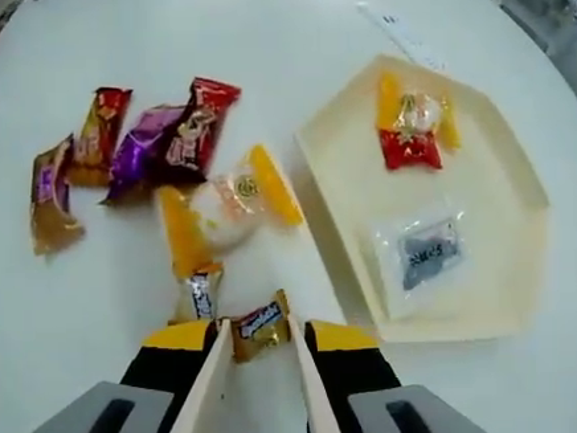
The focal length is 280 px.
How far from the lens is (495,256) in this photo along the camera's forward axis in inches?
6.53

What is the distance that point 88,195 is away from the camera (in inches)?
5.92

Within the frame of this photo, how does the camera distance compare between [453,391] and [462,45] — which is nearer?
[453,391]

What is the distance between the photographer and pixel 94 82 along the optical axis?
0.601 feet

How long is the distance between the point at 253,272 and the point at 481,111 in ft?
0.746

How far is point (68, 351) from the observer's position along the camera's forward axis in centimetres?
11.6

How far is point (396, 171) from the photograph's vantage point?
0.178m

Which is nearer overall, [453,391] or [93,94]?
[453,391]

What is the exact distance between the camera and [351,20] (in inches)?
9.94

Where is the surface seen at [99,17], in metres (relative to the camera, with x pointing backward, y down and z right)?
(-0.221, -0.243, -0.229)

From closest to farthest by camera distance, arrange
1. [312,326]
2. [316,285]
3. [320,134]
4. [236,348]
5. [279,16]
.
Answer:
[312,326]
[236,348]
[316,285]
[320,134]
[279,16]

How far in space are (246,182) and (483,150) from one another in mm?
201

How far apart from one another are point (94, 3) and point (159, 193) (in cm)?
35.8

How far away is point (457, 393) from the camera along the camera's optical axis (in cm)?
13.7

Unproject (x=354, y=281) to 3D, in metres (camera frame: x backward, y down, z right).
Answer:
(-0.156, 0.038, 0.038)

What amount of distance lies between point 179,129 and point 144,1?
0.247m

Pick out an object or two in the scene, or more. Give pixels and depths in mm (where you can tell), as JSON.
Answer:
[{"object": "small gold-wrapped candy", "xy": [258, 326], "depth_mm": 136}, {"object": "red-and-yellow wrapped snack", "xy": [412, 127], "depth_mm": 183}, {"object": "yellow-ended wrapped pastry", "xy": [225, 212], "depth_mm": 142}, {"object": "pale cream hexagonal tray", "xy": [500, 242]}, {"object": "round white table", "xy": [269, 11], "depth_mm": 241}]

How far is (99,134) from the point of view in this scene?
153 millimetres
